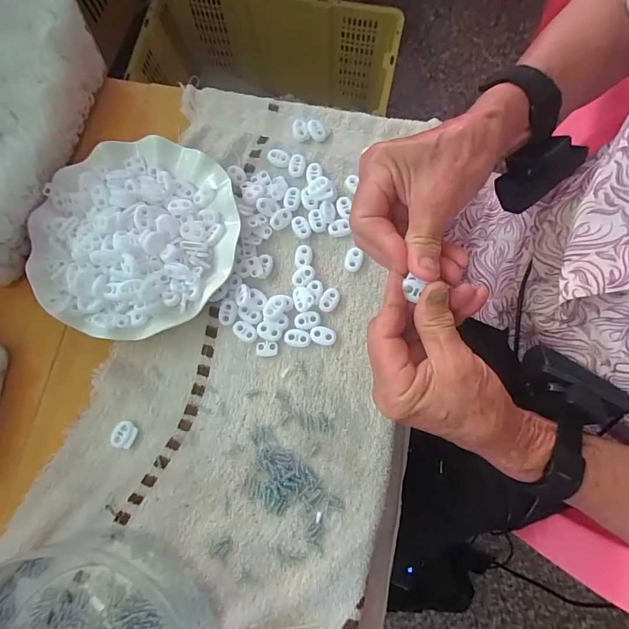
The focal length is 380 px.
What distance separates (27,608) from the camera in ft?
0.948

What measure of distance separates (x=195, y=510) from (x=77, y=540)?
0.094 m

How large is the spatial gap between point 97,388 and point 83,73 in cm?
30.0

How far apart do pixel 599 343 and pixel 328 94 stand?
0.853m

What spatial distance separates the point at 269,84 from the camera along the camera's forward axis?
35.93 inches

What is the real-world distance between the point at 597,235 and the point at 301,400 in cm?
25.1

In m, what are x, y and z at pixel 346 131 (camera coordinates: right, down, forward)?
(0.031, -0.180, 0.374)

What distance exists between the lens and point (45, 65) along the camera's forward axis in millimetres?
332

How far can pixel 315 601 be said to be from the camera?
0.951 ft

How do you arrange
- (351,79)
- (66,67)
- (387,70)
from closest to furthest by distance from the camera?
(66,67) → (387,70) → (351,79)

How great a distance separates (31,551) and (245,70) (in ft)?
3.154

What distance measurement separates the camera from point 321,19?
74.1cm

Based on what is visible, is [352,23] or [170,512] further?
[352,23]

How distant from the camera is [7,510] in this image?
32.5cm

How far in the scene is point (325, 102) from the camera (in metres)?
0.939

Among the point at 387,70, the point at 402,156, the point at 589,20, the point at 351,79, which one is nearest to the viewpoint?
the point at 402,156

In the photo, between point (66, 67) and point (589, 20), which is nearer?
point (589, 20)

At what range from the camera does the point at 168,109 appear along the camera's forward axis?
401 millimetres

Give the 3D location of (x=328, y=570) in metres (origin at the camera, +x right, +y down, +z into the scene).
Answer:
(0.011, 0.197, 0.292)

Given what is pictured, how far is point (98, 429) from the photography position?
32.0 centimetres

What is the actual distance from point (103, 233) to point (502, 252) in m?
0.371

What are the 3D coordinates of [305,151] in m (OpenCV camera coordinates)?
(-0.009, -0.159, 0.370)

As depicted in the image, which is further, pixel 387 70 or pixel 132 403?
pixel 387 70
